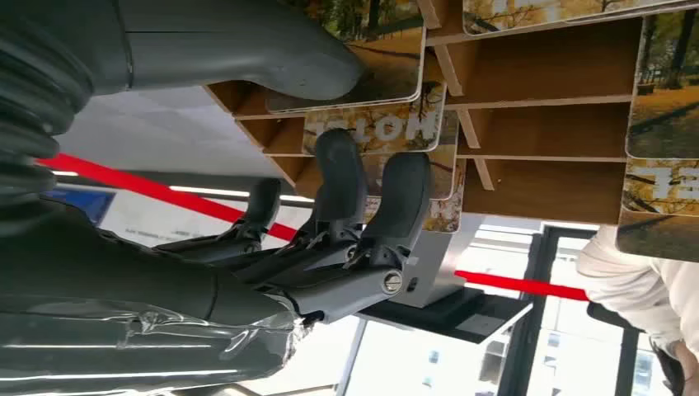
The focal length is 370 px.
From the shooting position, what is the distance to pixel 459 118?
0.157m

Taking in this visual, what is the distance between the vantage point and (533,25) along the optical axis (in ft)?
0.380

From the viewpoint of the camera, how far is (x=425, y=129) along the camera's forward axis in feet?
0.478

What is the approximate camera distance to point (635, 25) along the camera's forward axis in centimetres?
14.2

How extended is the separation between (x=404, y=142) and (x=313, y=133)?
0.045 m

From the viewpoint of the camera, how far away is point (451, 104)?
150 millimetres

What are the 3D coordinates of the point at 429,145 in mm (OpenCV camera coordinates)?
(31, -20, 144)

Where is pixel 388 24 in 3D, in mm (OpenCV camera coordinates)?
(14, -61, 130)

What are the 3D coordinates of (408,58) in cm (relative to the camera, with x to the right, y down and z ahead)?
(2.0, -4.7, 12.5)

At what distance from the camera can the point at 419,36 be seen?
124mm

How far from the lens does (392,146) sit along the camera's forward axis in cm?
15.0

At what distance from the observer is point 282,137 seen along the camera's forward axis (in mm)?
201

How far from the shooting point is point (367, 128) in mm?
156
